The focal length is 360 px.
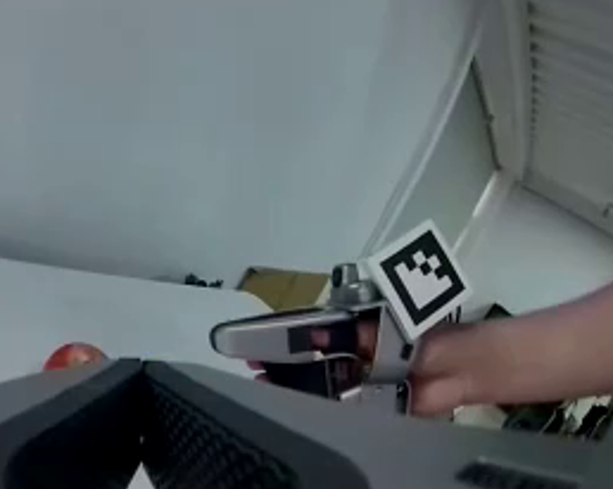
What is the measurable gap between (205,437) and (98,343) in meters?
0.444

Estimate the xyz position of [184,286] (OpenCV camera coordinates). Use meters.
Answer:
(-0.246, 0.092, 0.723)

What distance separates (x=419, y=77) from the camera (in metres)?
1.469

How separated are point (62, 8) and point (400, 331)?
1.998 ft

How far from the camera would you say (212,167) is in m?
0.819

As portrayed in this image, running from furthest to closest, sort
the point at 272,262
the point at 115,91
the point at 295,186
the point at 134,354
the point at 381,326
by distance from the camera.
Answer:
the point at 272,262
the point at 295,186
the point at 115,91
the point at 134,354
the point at 381,326

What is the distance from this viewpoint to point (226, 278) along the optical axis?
110.1cm

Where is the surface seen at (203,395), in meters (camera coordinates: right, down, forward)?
(-0.022, 0.037, 0.083)

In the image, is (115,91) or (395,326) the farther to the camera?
(115,91)

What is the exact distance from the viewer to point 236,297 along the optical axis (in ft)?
2.701

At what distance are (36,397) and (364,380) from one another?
0.231 m

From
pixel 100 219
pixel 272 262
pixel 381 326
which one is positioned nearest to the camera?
pixel 381 326

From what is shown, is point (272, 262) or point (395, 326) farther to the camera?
point (272, 262)

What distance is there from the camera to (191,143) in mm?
733

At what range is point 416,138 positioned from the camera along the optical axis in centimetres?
174.5

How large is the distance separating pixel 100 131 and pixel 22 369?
44.2cm

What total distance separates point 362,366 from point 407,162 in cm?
163.1

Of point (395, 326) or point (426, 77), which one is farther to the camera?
point (426, 77)

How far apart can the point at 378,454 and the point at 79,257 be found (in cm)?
75.8

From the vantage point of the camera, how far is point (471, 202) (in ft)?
15.049

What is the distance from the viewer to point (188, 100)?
67.1 centimetres

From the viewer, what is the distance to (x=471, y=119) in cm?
309.6

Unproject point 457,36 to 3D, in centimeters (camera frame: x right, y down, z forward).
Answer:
(78.5, -93.0, 164.8)
